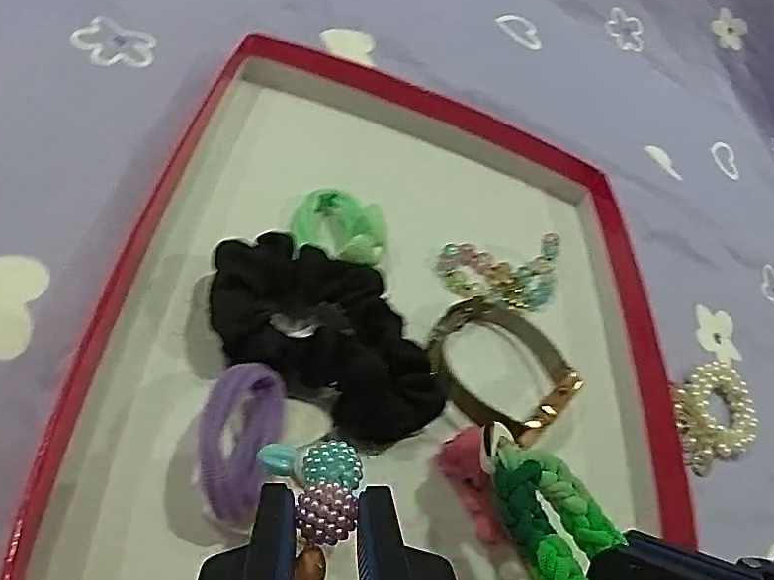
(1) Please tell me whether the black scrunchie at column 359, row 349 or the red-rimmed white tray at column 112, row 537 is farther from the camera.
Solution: The black scrunchie.
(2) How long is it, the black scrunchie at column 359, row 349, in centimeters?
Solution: About 9.0 centimeters.
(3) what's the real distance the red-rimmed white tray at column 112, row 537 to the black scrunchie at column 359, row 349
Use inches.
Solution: About 3.7 inches.
